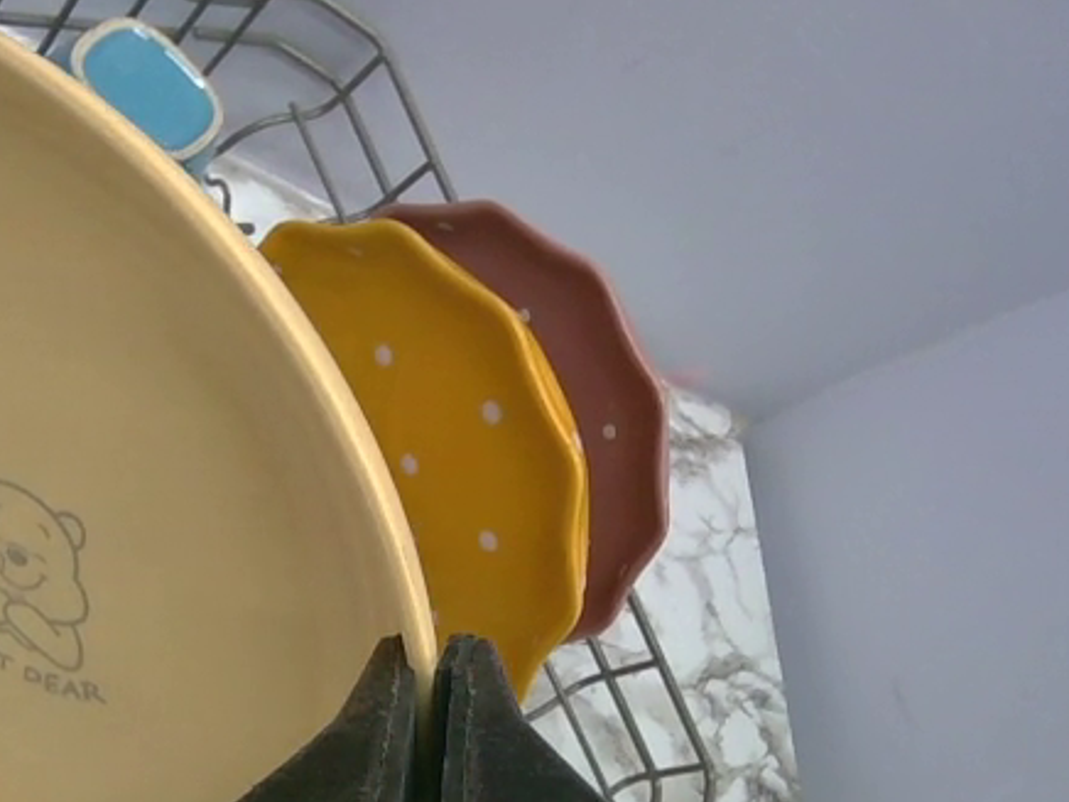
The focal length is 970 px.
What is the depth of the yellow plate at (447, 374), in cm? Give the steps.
Physical size ≈ 15.5 cm
Opposite edges: (365, 221), (558, 640)
Size in pixels = √((558 − 365)² + (640 − 221)²) = 461 px
Distance = focal length × physical size / size in pixels = 970 × 15.5 / 461 = 32.6 cm
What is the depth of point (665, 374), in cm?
76.4
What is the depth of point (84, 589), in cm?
17.2
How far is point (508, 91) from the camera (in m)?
0.49
